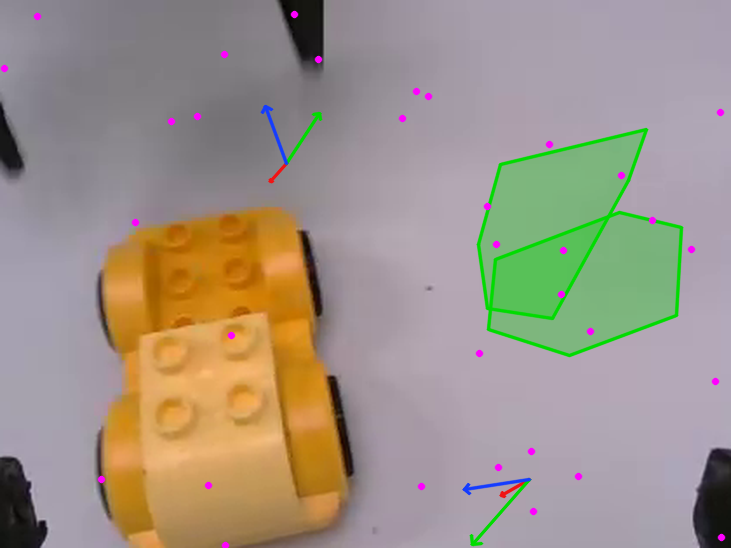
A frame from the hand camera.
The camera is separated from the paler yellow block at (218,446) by 15.3 cm.
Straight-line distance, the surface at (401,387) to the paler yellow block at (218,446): 6.5 cm.
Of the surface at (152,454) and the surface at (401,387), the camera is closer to the surface at (152,454).
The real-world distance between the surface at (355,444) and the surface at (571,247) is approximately 9.6 cm.
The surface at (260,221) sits 19.8 cm from the camera.
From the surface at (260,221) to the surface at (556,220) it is 10.1 cm.
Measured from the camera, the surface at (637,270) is 22.0 cm away.
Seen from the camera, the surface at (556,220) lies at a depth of 23.1 cm.
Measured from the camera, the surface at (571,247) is 22.5 cm away.
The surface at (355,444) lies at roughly 19.4 cm from the camera.
